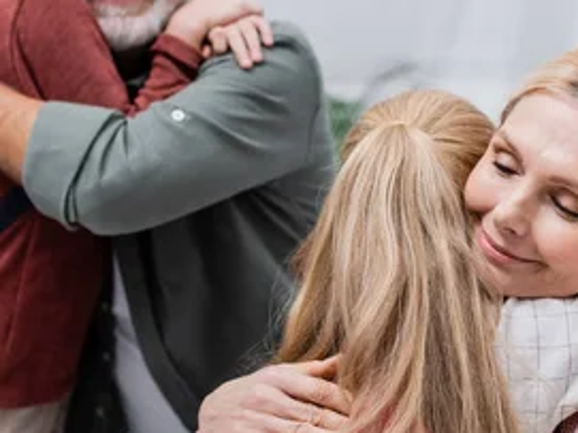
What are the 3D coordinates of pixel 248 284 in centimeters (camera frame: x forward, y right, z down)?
(156, -5, 9)

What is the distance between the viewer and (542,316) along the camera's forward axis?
102cm

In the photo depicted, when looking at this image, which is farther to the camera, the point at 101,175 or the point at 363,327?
the point at 101,175

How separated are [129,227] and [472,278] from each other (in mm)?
487

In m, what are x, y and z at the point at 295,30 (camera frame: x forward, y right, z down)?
(1.52, 0.01, -0.23)

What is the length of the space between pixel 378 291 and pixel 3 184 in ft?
2.06

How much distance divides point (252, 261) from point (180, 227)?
0.11m

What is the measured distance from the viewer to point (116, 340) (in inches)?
63.3

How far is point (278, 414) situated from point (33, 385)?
1.82 ft

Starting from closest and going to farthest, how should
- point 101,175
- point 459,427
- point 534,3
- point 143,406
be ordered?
point 459,427 → point 101,175 → point 143,406 → point 534,3

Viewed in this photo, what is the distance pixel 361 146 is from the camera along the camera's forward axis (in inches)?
42.5

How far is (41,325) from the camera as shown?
1.48 metres

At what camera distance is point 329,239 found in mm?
1085

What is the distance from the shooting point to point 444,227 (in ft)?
3.41

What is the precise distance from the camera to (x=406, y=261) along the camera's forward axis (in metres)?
1.01

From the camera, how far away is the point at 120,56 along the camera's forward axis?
5.29 ft

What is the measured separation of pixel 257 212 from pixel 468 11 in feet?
10.1

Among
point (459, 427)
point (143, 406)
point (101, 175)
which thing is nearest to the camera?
point (459, 427)

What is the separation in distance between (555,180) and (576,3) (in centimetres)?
364

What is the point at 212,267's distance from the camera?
5.12ft

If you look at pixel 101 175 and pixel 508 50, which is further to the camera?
pixel 508 50

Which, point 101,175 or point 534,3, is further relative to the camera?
point 534,3

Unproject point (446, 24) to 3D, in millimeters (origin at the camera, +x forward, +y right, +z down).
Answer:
(4479, 590, -717)
